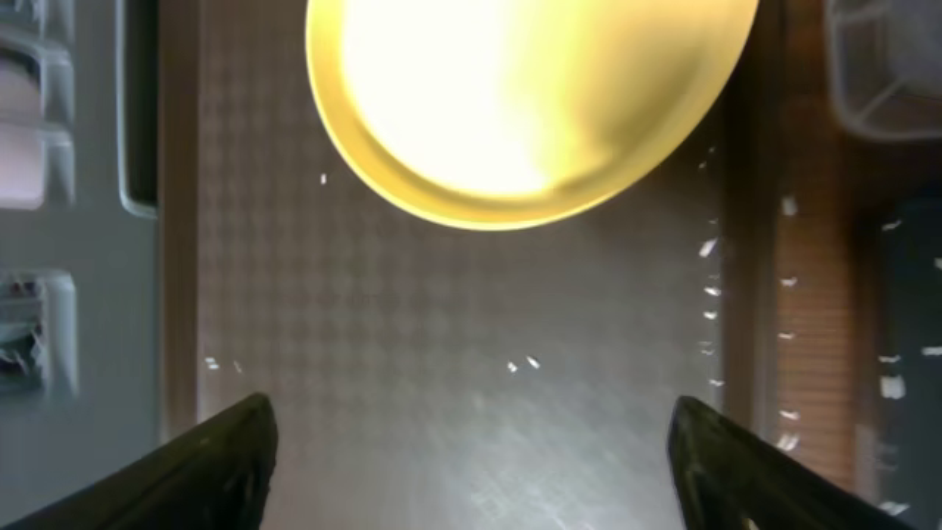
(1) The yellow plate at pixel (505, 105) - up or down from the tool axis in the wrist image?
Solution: Up
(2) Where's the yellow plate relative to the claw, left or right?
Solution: Right
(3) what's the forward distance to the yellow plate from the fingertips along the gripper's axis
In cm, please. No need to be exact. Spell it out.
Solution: Fourteen centimetres
